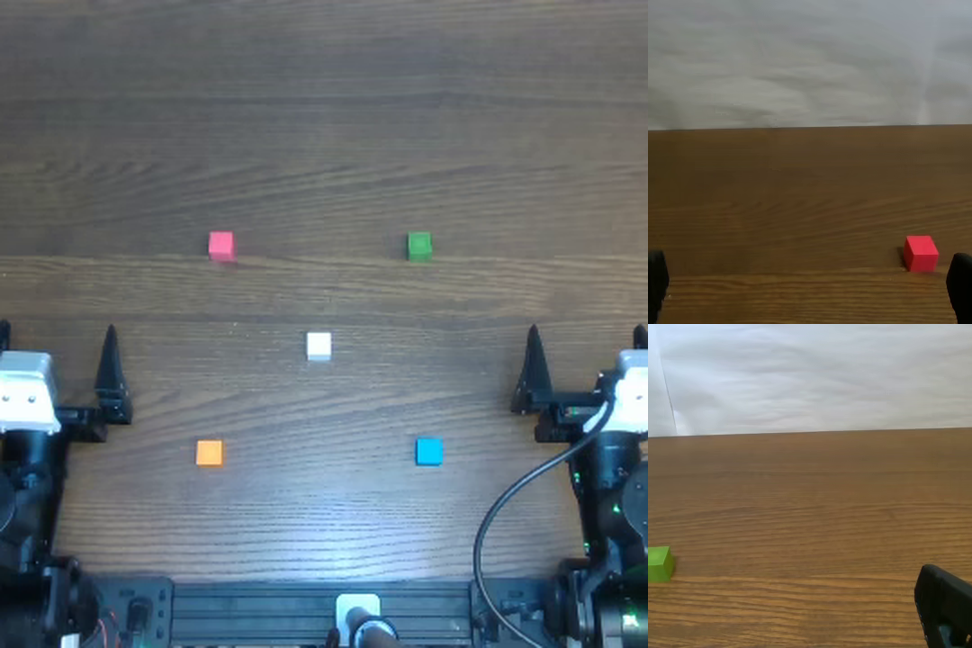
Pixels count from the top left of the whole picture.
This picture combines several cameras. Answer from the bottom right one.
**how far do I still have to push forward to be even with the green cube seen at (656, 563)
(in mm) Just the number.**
158

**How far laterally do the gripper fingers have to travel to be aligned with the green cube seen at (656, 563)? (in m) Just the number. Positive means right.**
-0.12

